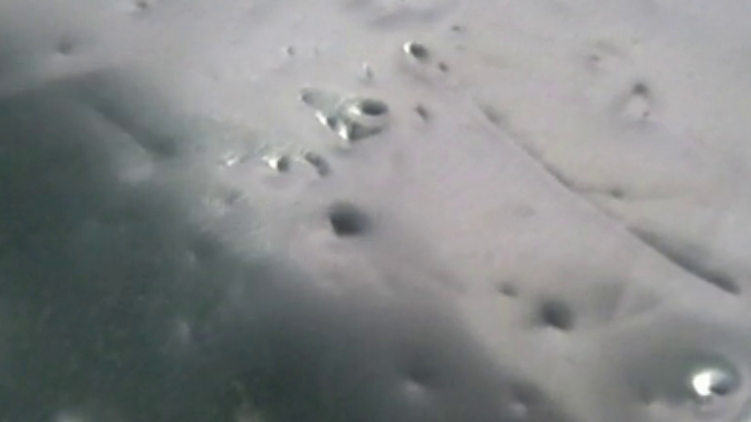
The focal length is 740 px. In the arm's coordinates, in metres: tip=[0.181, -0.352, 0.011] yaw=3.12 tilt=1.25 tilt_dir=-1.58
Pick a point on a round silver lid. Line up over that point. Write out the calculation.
Round silver lid: at (341, 208)
Going straight down, the gripper lands at: (378, 398)
Error right in the image: about 0.003 m
Error up in the image: about -0.006 m (as if seen from straight overhead; perspective puts the point's pixel above the landing spot)
Image right, in the arm's axes = (cos(yaw), sin(yaw)) = (cos(3.12), sin(3.12)) = (-1.000, 0.022)
Image up, in the arm's axes = (-sin(yaw), cos(yaw)) = (-0.022, -1.000)
Move = error right * image right + error up * image up = 0.003 * (-1.000, 0.022) + (-0.006) * (-0.022, -1.000) = (-0.003, 0.006) m
New position = tip + move = (0.181, -0.352) + (-0.003, 0.006) = (0.178, -0.346) m
Distance to move = sqrt((-0.003)^2 + 0.006^2) = 0.007 m
Lined up already (within 0.02 m)? 0.007 < 0.02, so yes
